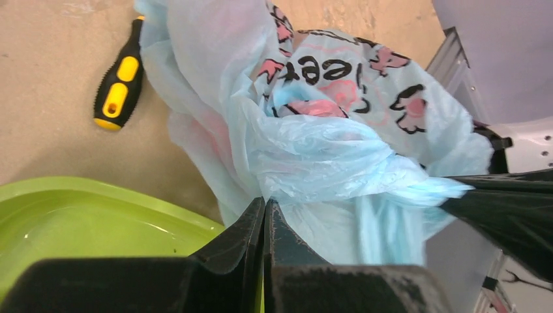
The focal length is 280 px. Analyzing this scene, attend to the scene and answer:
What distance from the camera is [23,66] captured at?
0.21 metres

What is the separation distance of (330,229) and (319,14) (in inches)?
12.32

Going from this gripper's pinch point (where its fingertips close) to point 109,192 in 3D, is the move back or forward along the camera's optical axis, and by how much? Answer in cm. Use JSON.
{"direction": "forward", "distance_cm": 3.5}

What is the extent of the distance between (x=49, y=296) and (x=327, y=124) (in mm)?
129

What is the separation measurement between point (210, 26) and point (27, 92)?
0.514 feet

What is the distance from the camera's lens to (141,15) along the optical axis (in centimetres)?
25.7

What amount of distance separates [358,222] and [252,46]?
13.4 centimetres

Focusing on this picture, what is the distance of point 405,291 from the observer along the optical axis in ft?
0.10

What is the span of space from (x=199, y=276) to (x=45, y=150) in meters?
0.26

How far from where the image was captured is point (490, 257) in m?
0.69

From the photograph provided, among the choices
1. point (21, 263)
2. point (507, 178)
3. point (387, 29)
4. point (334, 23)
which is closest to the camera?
point (507, 178)

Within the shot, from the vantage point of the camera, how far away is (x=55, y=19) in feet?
0.74

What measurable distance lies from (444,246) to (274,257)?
608mm

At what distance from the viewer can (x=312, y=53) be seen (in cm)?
21.4

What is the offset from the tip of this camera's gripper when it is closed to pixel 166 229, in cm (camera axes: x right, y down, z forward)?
(-10.4, 4.5, 12.5)

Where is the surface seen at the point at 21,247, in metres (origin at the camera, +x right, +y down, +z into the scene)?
(-0.201, 0.068, 0.215)

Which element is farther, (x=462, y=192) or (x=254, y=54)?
(x=254, y=54)

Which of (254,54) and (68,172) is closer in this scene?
(254,54)

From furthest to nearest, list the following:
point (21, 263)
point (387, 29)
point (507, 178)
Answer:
1. point (387, 29)
2. point (21, 263)
3. point (507, 178)

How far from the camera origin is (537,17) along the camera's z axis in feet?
1.54

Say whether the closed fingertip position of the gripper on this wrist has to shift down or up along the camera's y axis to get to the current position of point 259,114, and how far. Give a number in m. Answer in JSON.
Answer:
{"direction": "up", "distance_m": 0.047}

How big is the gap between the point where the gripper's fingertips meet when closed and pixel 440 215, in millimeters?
109

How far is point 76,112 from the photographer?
0.23 m

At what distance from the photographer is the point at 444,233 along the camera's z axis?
558mm

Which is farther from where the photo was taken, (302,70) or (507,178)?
(302,70)

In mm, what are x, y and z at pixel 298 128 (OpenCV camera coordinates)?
(9, -15, 142)

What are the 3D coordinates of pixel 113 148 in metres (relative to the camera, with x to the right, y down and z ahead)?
(-0.151, -0.010, 0.250)
